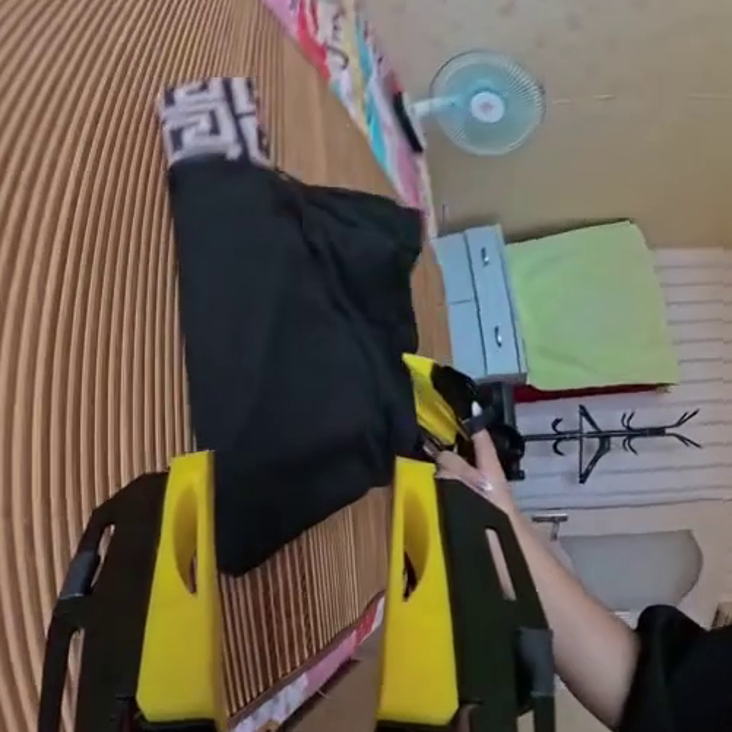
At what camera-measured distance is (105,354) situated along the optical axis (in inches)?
6.31

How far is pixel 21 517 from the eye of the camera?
10.6 centimetres

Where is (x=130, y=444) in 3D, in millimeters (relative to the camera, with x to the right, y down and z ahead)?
(-104, 32, 163)

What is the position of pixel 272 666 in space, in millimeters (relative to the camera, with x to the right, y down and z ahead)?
(-57, 192, 214)

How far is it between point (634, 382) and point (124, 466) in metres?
2.142

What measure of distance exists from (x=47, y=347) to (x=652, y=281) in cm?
235.8

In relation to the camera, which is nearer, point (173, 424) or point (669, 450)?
point (173, 424)

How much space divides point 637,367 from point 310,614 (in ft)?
6.710

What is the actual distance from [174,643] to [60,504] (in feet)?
0.345

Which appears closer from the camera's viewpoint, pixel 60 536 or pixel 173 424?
pixel 60 536

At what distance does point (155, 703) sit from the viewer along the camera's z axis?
1.80 inches

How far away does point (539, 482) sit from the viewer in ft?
6.527

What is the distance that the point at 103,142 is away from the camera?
0.574 feet

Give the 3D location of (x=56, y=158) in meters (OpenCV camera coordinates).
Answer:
(-0.133, -0.105, 0.146)

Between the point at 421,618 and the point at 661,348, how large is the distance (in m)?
2.224

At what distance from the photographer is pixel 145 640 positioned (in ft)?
0.183

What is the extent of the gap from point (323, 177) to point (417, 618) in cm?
50.1

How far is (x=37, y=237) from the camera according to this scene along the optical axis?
13.4 centimetres

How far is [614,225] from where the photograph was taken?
1.943 meters

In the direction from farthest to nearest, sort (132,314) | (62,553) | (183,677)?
(132,314) → (62,553) → (183,677)

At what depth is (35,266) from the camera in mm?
132

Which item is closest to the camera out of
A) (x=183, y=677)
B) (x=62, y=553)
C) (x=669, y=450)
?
(x=183, y=677)
